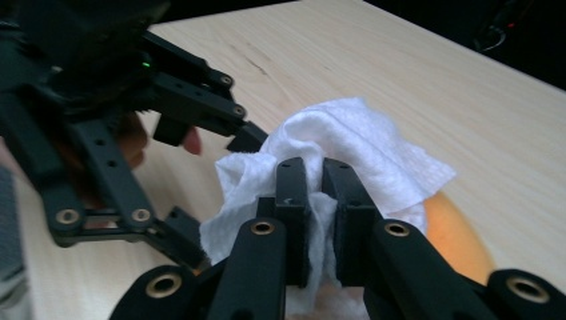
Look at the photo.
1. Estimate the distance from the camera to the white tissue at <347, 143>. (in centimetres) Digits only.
9.7
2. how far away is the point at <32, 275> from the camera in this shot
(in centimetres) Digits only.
18.0
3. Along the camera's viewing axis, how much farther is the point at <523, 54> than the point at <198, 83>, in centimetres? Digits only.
135.0
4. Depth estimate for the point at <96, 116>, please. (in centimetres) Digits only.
12.6
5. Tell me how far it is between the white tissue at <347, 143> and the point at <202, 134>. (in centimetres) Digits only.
21.1
